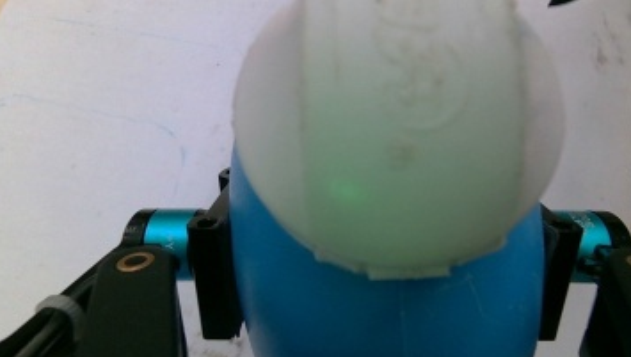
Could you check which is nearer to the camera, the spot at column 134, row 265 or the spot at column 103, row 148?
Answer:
the spot at column 134, row 265
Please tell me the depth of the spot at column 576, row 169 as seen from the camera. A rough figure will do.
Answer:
25 cm
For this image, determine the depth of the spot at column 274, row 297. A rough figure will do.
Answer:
7 cm
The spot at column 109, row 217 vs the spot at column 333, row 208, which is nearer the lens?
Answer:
the spot at column 333, row 208
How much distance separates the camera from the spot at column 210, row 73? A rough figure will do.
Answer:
29 cm
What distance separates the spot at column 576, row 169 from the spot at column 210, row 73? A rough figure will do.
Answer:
27 cm
